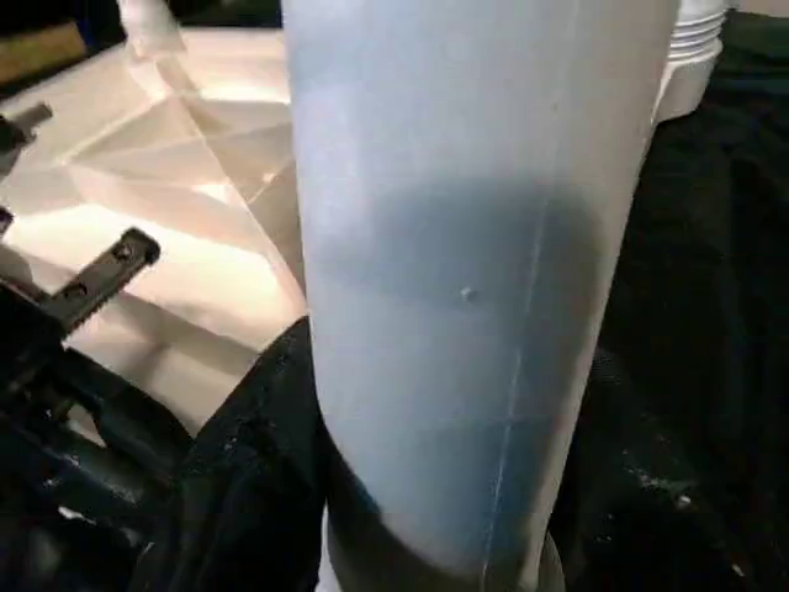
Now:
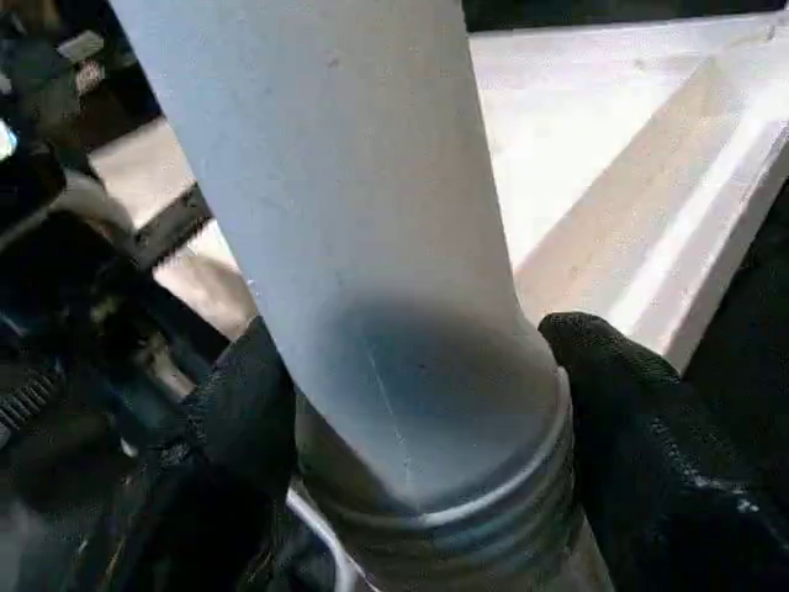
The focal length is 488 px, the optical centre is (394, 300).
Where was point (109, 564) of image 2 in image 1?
on the gripper
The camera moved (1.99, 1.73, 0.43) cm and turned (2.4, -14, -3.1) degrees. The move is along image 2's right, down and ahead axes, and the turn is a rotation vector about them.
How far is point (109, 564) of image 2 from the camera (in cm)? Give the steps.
Match in image 1: it moves with the camera, so can't triangulate
Estimated depth ≈ 5.8 cm
